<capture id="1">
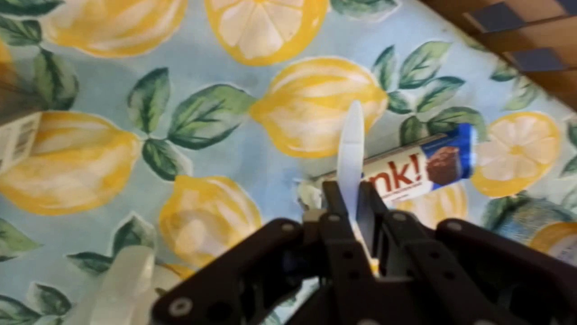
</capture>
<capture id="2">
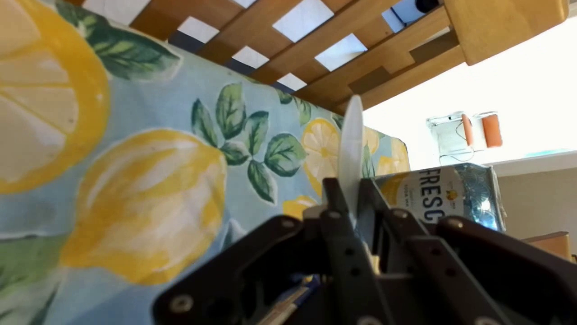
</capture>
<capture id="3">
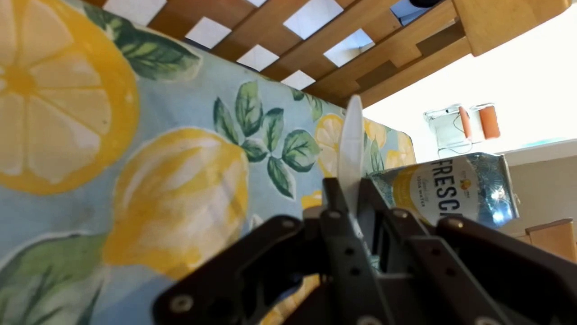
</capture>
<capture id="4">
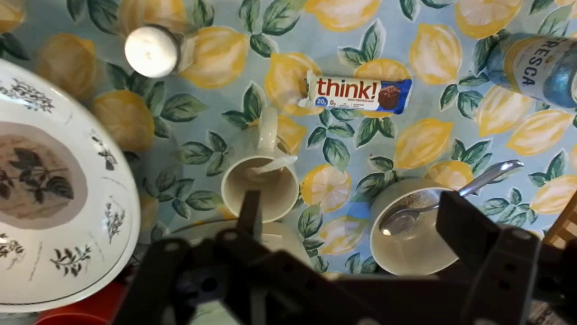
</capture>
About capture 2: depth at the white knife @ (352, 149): 16.0 cm
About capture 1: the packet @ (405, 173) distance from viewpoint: 22.7 cm
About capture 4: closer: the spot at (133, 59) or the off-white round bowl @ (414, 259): the spot at (133, 59)
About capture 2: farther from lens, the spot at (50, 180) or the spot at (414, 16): the spot at (414, 16)
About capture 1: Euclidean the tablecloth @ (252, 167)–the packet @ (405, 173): 10.5 cm
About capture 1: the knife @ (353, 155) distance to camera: 16.2 cm
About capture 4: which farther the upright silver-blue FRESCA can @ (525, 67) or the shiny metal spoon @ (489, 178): the shiny metal spoon
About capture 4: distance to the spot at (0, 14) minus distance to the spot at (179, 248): 23.8 cm
